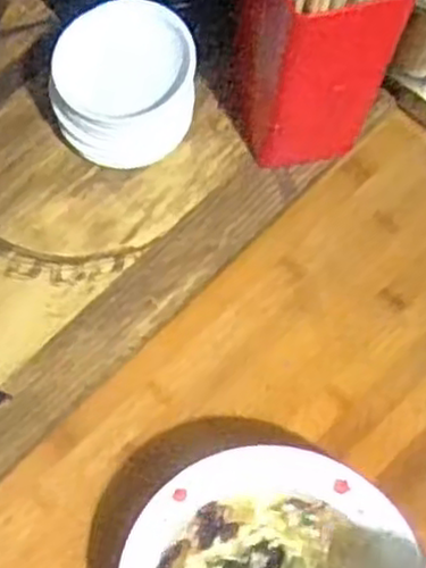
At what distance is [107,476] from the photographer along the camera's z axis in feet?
1.779

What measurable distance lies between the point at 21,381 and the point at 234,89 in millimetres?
263

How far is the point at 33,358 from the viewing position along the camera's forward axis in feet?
1.799

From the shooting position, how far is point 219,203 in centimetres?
59.9

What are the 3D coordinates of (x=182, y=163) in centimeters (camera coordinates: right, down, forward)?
(-2.3, -8.8, 61.0)

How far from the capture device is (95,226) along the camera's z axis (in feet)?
1.938

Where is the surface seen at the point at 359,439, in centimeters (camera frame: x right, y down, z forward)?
(9.8, 10.5, 55.6)

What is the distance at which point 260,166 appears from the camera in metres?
0.606

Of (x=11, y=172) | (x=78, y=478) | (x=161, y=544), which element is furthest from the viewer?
(x=11, y=172)

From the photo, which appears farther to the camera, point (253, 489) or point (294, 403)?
point (294, 403)

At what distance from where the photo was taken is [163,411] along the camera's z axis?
553mm

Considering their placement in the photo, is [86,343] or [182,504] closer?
[182,504]

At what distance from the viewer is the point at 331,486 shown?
49.7cm

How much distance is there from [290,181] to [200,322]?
12.5 cm

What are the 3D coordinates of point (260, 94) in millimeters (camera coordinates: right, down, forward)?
(31, -125, 560)

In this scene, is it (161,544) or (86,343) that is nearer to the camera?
(161,544)

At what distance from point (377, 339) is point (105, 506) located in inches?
8.76

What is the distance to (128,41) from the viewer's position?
21.79 inches

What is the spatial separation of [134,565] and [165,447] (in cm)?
9.7

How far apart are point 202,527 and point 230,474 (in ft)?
0.121

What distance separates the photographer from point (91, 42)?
54.7 centimetres

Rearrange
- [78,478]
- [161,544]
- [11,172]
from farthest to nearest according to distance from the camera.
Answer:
[11,172]
[78,478]
[161,544]

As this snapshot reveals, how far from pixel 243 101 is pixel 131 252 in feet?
0.450
